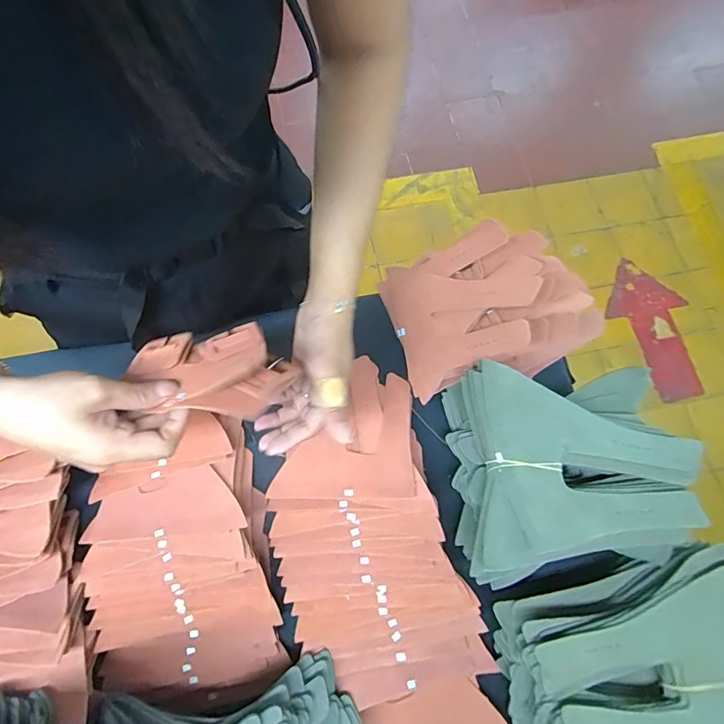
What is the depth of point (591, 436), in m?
0.381
